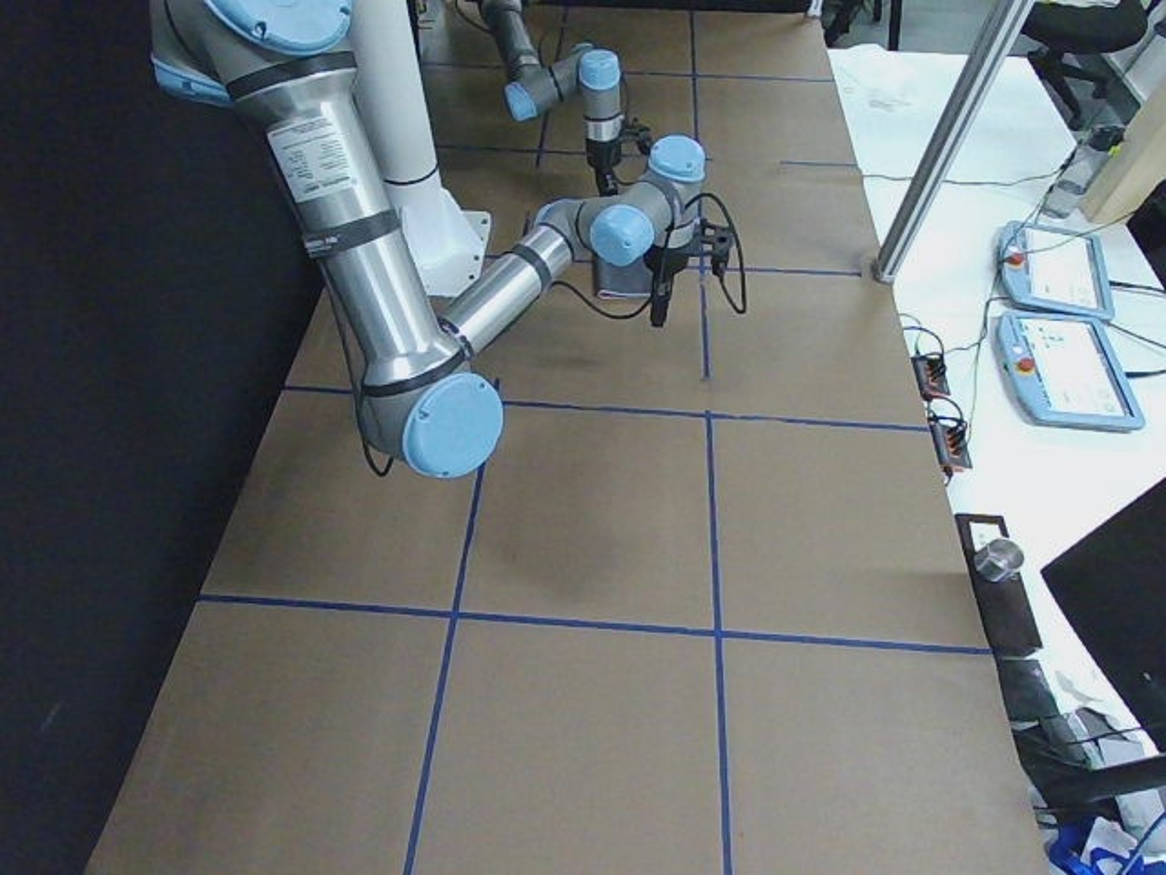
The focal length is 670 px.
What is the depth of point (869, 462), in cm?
118.3
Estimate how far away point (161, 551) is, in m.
1.09
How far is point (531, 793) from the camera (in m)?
0.89
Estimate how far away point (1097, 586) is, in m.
0.92
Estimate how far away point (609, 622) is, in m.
1.02
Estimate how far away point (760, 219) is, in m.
1.57
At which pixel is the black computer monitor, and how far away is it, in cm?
(1112, 582), 88.3 cm
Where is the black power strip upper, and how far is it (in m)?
(930, 369), 1.380 m
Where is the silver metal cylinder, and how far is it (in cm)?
(1001, 560), 109.3 cm
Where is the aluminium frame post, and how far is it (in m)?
(937, 175), 1.215 m
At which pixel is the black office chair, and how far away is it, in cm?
(1068, 42), 305.8 cm
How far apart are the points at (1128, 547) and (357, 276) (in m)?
0.97
